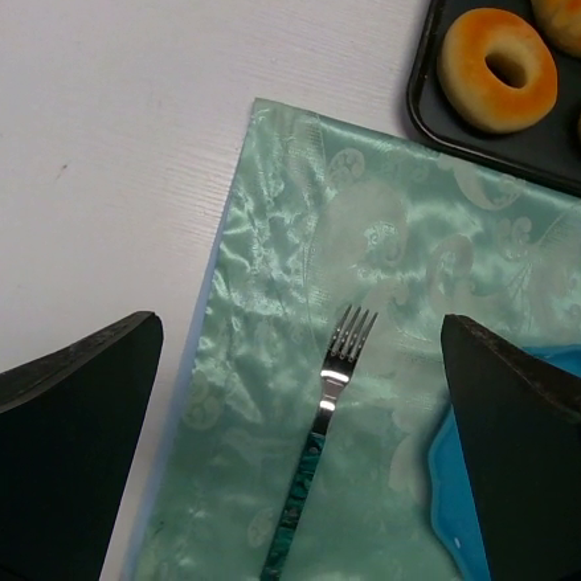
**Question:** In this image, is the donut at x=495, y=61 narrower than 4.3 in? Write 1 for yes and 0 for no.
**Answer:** 1

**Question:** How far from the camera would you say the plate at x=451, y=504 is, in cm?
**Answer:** 38 cm

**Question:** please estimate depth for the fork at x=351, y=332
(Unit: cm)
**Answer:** 39 cm

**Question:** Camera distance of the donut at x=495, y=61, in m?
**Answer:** 0.39 m

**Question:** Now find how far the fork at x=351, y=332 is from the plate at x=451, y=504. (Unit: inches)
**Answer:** 6 in

